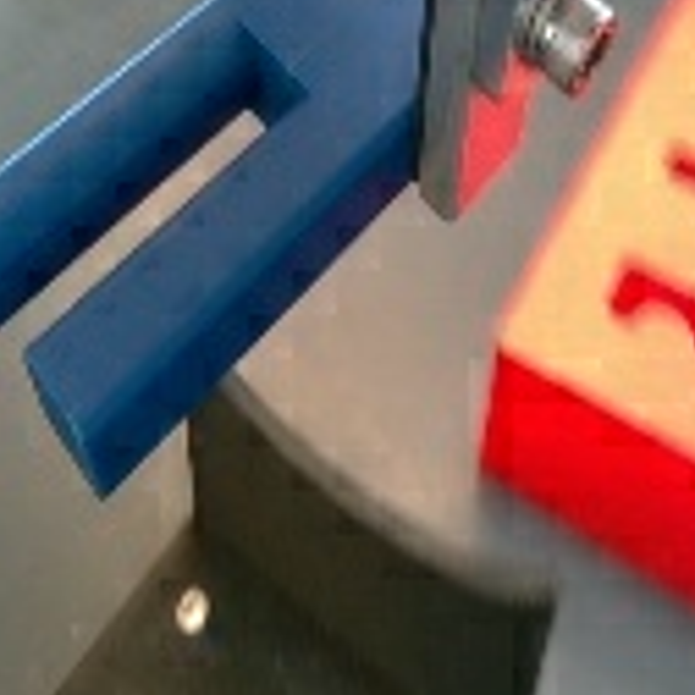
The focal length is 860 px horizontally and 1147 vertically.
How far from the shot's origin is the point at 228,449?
26.7 centimetres

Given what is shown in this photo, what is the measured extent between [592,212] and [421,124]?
0.213 metres

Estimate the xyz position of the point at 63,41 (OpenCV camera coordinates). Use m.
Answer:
(-0.143, -0.116, 0.420)

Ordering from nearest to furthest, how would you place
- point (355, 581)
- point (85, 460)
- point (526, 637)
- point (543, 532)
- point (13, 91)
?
point (85, 460) → point (526, 637) → point (355, 581) → point (543, 532) → point (13, 91)

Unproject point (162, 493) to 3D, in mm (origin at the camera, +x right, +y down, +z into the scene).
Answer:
(-66, 39, 311)

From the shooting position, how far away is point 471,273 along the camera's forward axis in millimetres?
381

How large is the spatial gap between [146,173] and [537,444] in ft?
0.648

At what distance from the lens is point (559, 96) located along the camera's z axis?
45.9 cm

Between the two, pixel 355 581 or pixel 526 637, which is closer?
pixel 526 637

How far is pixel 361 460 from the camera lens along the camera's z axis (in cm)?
32.4

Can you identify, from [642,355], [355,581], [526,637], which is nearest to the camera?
[526,637]

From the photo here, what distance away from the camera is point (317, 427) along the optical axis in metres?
0.331

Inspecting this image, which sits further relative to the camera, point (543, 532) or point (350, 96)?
point (543, 532)

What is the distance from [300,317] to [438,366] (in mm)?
59

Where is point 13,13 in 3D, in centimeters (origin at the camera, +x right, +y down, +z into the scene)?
(-16.4, -12.3, 40.6)

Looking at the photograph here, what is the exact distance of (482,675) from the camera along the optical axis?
0.240 metres

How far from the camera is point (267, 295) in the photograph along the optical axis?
12.2 cm

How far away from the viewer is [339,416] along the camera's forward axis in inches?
13.18

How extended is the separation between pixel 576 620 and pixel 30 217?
0.726 ft

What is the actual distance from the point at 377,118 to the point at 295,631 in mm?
175

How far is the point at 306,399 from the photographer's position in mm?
338

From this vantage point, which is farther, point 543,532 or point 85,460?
point 543,532

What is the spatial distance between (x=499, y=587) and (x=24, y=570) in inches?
6.40
